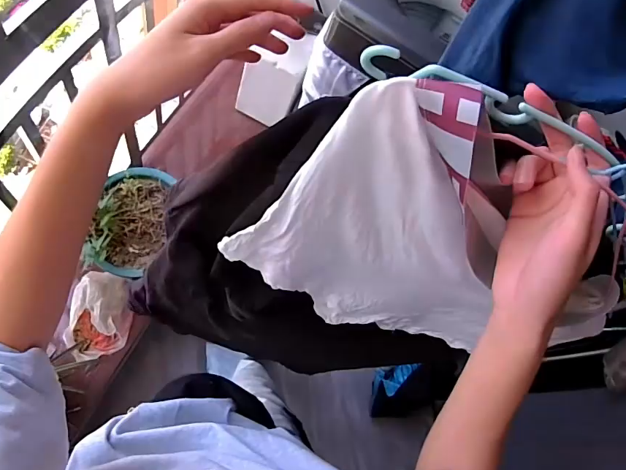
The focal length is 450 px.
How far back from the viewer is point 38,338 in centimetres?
30.6

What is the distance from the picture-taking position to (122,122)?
291 millimetres

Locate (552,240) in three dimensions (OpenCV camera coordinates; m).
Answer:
(0.151, 0.000, 0.254)

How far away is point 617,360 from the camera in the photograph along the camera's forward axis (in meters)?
1.054

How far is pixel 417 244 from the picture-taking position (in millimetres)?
368

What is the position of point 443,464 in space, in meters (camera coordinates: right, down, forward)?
(0.129, 0.205, 0.367)

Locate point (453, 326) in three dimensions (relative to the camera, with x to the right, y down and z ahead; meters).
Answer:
(0.165, 0.102, 0.498)

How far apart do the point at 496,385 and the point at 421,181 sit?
0.162 metres

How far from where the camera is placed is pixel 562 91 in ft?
1.194

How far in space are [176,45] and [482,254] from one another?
272mm

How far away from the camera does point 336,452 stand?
1485 millimetres

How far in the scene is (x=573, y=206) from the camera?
245 millimetres

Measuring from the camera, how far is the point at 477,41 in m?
0.426

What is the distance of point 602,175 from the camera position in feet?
0.881
